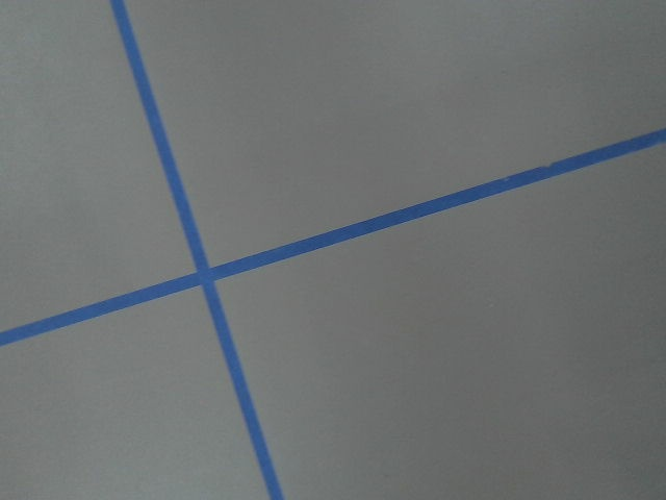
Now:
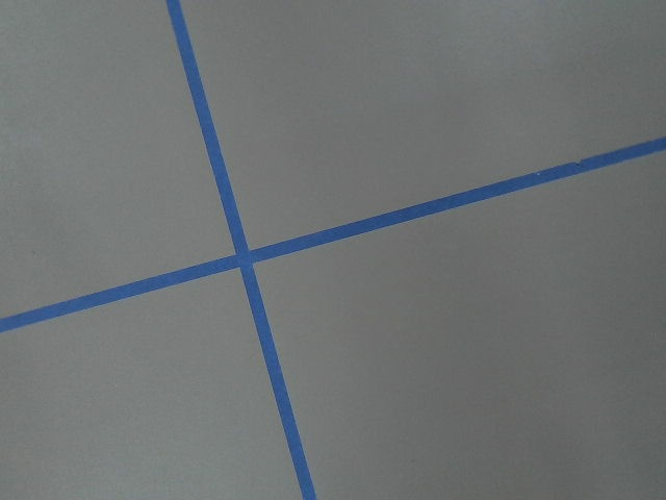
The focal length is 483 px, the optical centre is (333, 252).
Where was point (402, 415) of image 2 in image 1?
[371, 429]
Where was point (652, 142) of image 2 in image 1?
[627, 141]
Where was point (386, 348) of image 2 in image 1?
[353, 363]
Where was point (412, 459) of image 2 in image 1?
[383, 474]
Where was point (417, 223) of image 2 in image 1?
[381, 234]
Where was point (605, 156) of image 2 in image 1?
[576, 158]
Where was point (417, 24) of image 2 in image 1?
[376, 27]
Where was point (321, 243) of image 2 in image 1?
[283, 258]
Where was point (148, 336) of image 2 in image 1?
[112, 357]
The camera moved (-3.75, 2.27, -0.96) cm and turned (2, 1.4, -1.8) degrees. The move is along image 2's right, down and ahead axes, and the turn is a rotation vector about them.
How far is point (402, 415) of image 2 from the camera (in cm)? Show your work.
In image 1: (371, 429)
Lens distortion: small
Without the rotation = (371, 429) rotated by (-2, -1.4, 1.8) degrees = (354, 449)
Disparity in x = 354 - 402 = -48 px
Pixels from centre = 354 - 333 = 21 px
Depth = (focal length × move right - pixels from centre × move ahead) / disparity = (483 × (-3.75) - 21 × (-0.96)) / (-48) = (-1811.25 - (-20.16)) / (-48) = -1791.09 / (-48) = 37.3 cm
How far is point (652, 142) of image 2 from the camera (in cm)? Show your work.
In image 1: (627, 141)
Lens distortion: small
Without the rotation = (627, 141) rotated by (-2, -1.4, 1.8) degrees = (612, 169)
Disparity in x = 612 - 652 = -40 px
Pixels from centre = 612 - 333 = 279 px
Depth = (focal length × move right - pixels from centre × move ahead) / disparity = (483 × (-3.75) - 279 × (-0.96)) / (-40) = (-1811.25 - (-267.84)) / (-40) = -1543.41 / (-40) = 38.6 cm
